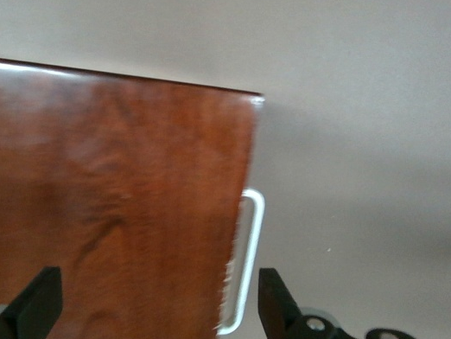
left or right from the jaws to the handle at pixel (x=251, y=253): right
the handle at pixel (x=251, y=253) forward separation from fingertips along the approach axis (inches): 13.6
